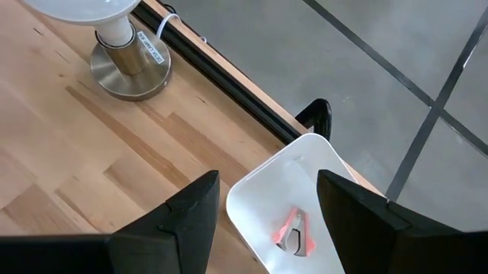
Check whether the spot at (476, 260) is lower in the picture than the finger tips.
yes
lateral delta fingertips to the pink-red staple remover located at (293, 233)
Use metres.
0.045 metres right
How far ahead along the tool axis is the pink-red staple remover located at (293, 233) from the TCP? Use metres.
0.147 metres
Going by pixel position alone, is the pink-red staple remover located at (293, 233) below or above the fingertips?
below
